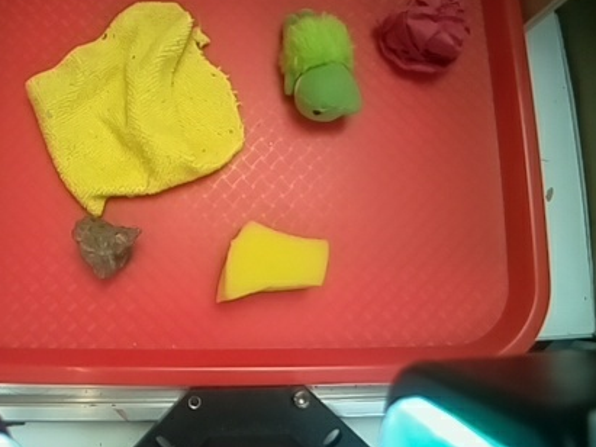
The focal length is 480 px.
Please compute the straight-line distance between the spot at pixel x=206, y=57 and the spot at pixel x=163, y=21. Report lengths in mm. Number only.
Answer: 34
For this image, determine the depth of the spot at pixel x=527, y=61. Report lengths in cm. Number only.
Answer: 32.2
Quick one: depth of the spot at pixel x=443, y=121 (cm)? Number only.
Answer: 32.5
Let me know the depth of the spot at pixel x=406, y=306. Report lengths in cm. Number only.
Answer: 30.5
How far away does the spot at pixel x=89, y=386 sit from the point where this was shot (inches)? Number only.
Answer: 10.3
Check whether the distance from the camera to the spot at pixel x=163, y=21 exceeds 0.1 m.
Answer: yep
